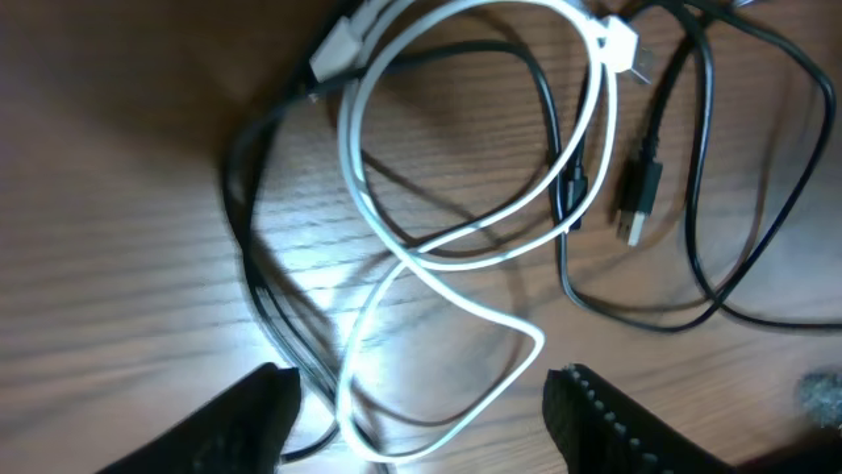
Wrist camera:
Along its longest axis, the plug seen at (x=641, y=177) measures 3.7 cm.
